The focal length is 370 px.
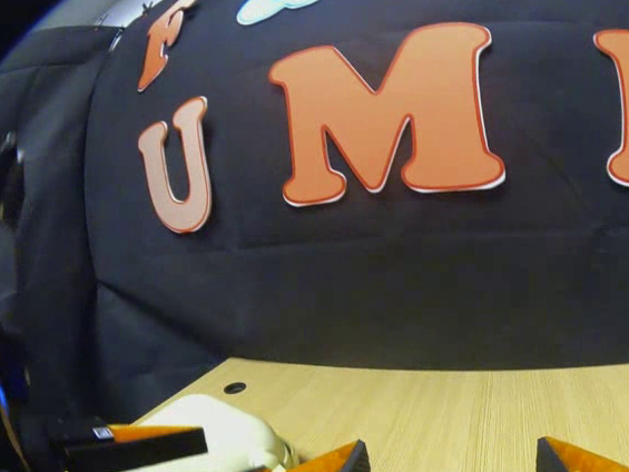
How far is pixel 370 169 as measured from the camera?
52.9 cm

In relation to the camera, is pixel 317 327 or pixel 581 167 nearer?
pixel 581 167

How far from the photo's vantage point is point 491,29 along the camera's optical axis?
39.9 cm

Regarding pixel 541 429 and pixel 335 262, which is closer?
pixel 541 429

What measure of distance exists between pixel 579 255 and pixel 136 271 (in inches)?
38.89

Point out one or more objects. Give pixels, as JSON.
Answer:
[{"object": "suitcase", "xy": [227, 436]}]

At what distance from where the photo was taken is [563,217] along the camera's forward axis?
41.0 cm

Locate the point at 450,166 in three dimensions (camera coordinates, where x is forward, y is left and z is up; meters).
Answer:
(0.468, -0.182, 0.115)

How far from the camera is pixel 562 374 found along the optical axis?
46.0 centimetres

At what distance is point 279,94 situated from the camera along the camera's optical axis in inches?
22.86

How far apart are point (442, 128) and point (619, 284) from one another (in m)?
0.382

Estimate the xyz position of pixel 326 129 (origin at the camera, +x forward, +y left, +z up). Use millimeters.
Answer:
(548, -8, 189)

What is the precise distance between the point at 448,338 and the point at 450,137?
1.252 ft

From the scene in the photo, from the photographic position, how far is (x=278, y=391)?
0.661m

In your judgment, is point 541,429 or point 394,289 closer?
point 541,429

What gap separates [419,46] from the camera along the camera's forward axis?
0.453 metres

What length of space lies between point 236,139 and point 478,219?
1.502ft

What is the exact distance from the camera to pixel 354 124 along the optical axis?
0.522 m
